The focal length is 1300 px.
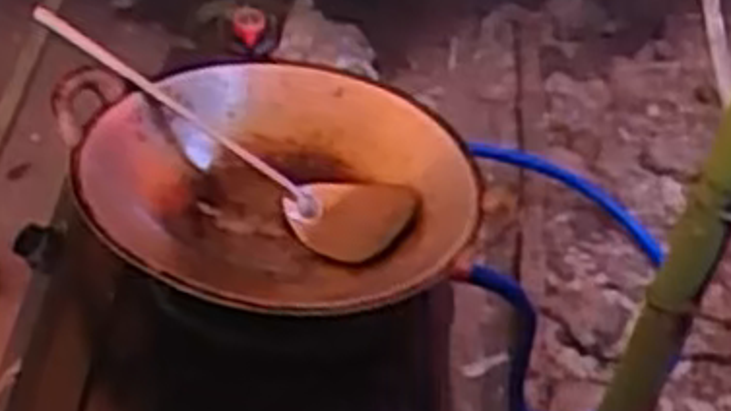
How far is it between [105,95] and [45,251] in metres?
0.148

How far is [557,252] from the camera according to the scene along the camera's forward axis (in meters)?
1.970

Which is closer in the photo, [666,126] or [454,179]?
[454,179]

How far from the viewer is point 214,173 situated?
108.8 cm

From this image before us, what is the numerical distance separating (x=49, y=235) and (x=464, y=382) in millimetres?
867

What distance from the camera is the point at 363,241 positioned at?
1.070m

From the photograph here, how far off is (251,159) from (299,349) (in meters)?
0.169

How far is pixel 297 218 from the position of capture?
1088mm

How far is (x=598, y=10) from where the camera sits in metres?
2.260

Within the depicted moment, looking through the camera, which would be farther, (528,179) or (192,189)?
(528,179)

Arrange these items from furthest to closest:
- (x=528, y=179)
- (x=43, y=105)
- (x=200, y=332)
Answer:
1. (x=528, y=179)
2. (x=43, y=105)
3. (x=200, y=332)

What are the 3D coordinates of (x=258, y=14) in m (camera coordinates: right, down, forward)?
(-0.141, -0.254, 1.715)

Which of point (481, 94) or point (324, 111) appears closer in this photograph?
point (324, 111)

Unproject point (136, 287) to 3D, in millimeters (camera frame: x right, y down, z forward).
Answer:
(-179, 65, 1011)

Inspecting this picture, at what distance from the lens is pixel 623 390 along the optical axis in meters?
1.665

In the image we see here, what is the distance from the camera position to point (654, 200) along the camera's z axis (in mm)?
2014

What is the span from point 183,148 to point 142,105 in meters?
0.050

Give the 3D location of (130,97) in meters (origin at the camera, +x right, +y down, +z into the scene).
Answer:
(-0.192, -0.088, 1.052)

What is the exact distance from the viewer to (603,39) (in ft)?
7.415

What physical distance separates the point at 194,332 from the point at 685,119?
1.283 metres

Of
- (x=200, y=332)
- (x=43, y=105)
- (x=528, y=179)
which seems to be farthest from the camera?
(x=528, y=179)

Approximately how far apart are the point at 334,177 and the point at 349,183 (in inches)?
0.83

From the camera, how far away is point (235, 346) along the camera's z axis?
1.041 metres
